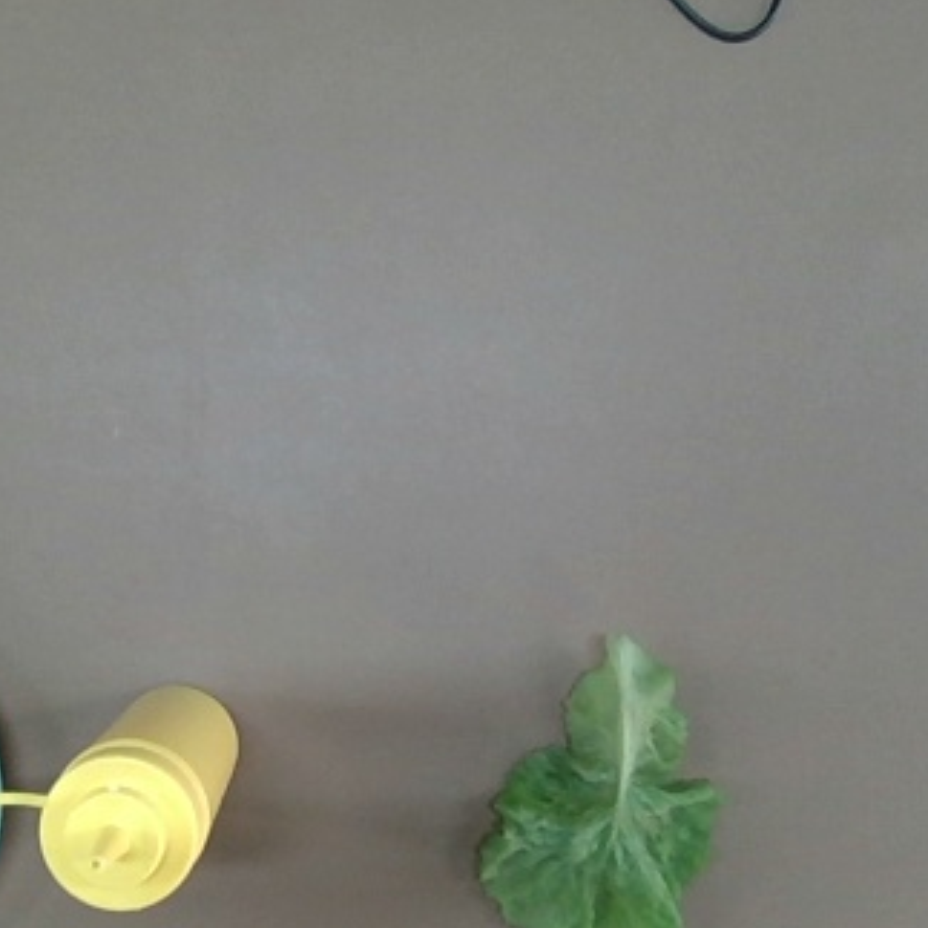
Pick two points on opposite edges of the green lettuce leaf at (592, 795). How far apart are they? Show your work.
Physical span: about 10.8 cm
Edge pixels: (512, 767), (709, 837)
Span in pixels = sqrt((709 - 512)^2 + (837 - 767)^2) = 209 px
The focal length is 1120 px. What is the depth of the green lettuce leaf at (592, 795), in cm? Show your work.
Depth = focal length * physical span / span in pixels = 1120 * 10.8 / 209 = 57.9 cm
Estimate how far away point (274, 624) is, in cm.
58.2
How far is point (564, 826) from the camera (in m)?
0.567
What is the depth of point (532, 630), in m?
0.580
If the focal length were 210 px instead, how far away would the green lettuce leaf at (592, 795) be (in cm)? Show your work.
Depth = focal length * physical span / span in pixels = 210 * 10.8 / 209 = 10.9 cm
